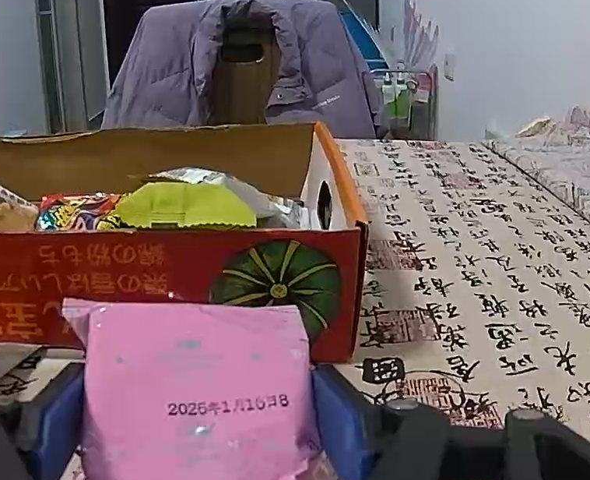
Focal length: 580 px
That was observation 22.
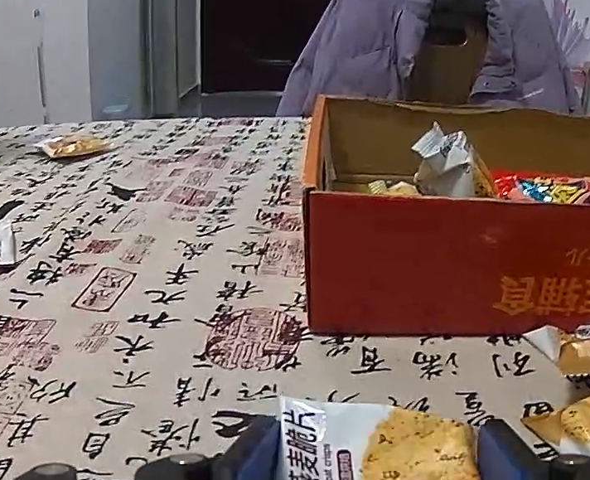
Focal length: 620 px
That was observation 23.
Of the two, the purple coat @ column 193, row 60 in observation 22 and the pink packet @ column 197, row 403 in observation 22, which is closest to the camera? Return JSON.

{"estimate": "pink packet"}

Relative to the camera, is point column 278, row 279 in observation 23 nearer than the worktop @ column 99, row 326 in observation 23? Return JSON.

{"estimate": false}

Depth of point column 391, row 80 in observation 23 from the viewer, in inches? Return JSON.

{"estimate_in": 47}

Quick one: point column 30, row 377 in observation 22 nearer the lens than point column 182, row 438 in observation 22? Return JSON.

{"estimate": false}

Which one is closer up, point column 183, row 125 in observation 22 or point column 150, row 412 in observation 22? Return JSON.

{"estimate": "point column 150, row 412 in observation 22"}

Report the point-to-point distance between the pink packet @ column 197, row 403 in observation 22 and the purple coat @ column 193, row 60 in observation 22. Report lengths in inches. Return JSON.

{"estimate_in": 45}

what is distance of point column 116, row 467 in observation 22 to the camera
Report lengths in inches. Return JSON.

{"estimate_in": 5}

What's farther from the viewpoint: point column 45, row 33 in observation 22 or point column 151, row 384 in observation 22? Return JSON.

{"estimate": "point column 45, row 33 in observation 22"}

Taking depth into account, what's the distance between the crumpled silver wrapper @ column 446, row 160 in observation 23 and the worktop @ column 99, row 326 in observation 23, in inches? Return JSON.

{"estimate_in": 8}

